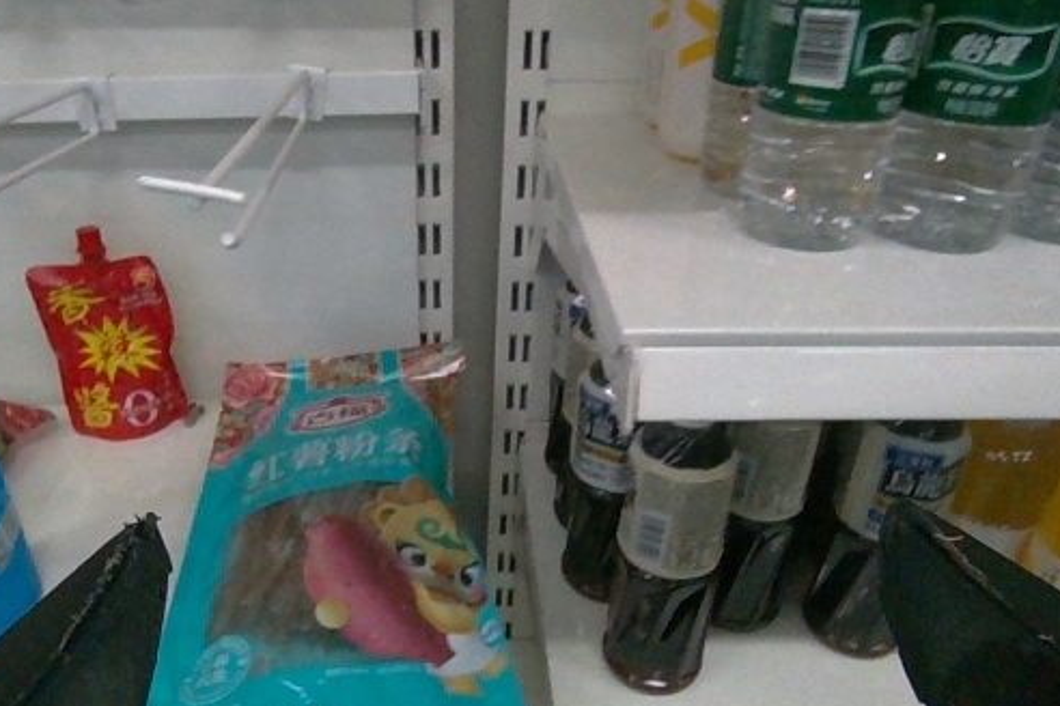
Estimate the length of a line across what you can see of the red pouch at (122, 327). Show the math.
True size ≈ 9.2 cm
Opposite edges: (55, 349), (170, 313)
Apparent size = √((170 - 55)² + (349 - 313)²) = 121 px
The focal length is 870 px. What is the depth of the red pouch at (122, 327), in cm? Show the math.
Depth = focal length · true size / apparent size = 870 · 9.2 / 121 = 66.1 cm
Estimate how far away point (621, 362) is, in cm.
34.4
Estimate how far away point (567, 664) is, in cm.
56.8
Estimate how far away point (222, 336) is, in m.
0.726
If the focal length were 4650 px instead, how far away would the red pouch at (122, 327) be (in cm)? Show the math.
Depth = focal length · true size / apparent size = 4650 · 9.2 / 121 = 353.6 cm
